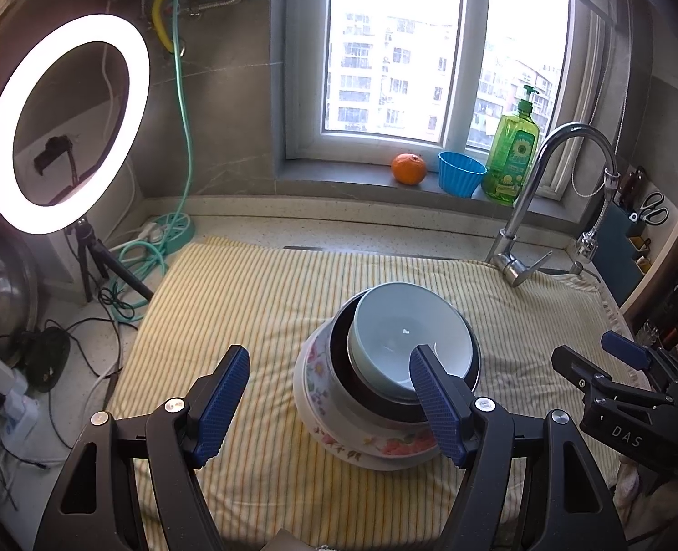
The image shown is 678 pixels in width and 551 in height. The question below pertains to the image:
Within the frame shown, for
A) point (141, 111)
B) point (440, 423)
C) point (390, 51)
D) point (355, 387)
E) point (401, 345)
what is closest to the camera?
point (440, 423)

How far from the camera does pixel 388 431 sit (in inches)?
9.17

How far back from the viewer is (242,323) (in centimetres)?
35.7

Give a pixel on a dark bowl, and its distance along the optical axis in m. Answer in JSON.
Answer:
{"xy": [339, 350], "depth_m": 0.230}

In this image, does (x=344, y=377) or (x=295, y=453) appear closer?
(x=344, y=377)

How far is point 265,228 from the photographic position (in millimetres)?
561

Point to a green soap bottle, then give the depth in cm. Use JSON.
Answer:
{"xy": [512, 154], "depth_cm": 47.5}

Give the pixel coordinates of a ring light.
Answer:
(62, 118)

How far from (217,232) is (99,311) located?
0.299 metres

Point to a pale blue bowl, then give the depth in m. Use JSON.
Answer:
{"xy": [404, 331], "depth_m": 0.246}

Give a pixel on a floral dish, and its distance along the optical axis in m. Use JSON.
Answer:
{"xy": [316, 377], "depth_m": 0.263}

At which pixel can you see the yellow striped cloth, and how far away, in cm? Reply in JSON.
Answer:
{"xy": [253, 300], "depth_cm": 38.5}

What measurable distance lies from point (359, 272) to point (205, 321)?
245 millimetres

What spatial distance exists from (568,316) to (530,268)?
13.3 centimetres

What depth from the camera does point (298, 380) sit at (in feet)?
0.906

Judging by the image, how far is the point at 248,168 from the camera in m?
0.523

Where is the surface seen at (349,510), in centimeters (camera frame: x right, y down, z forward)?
(1.3, 23.6, 20.8)

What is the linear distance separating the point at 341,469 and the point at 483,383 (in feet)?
0.691

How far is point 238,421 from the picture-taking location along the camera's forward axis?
0.873 ft

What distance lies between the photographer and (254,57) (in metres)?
0.359

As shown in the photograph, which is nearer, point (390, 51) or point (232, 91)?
point (232, 91)

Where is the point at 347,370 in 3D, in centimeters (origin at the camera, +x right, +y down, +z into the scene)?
(0.7, 7.7, 21.7)

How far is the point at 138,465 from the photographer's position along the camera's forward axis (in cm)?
20.1
